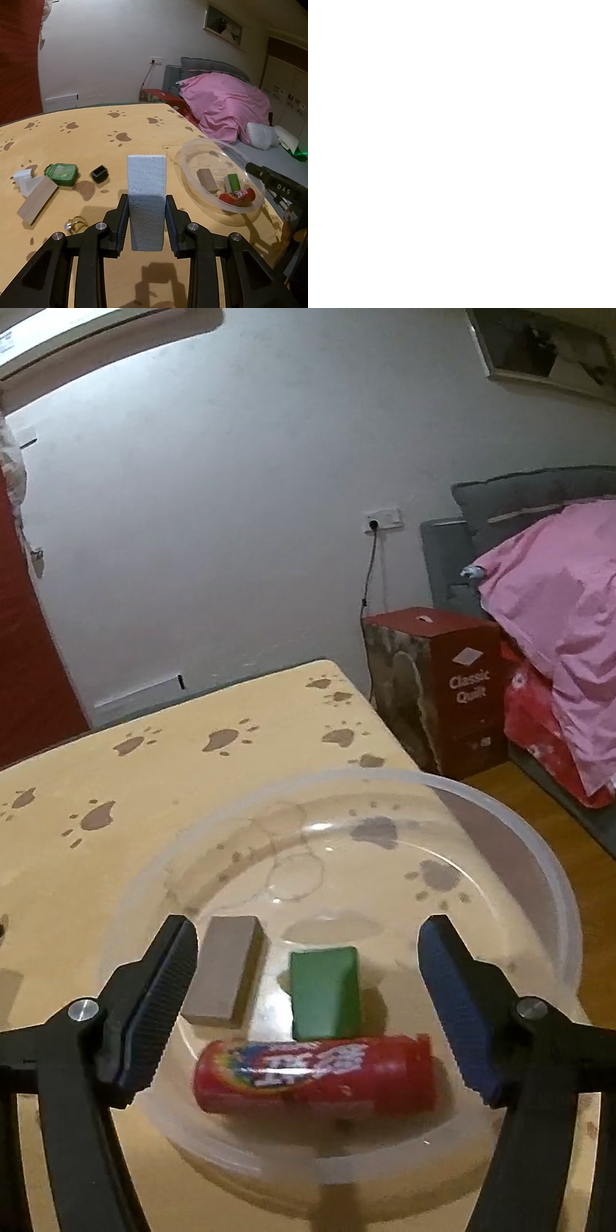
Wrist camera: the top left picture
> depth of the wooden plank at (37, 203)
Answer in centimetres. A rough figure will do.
Roughly 18 cm
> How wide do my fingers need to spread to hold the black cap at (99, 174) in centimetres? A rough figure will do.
Roughly 3 cm
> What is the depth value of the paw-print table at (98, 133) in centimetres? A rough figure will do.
Roughly 38 cm
